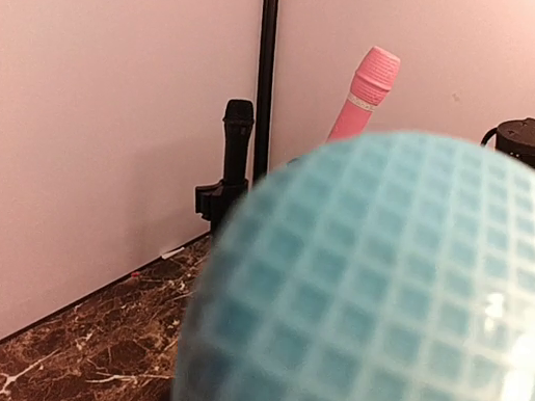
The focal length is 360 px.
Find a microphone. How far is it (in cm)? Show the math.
Position in the image: (377, 72)
Endpoints: (349, 92), (378, 104)
Span in pixels = sqrt((378 - 349)**2 + (104 - 92)**2) = 31 px
Physical span ~ 3.5 cm
Distance = focal length * physical span / span in pixels = 360 * 3.5 / 31 = 40.6 cm
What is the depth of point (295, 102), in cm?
94.9
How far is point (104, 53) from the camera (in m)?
0.540
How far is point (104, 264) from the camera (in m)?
0.635
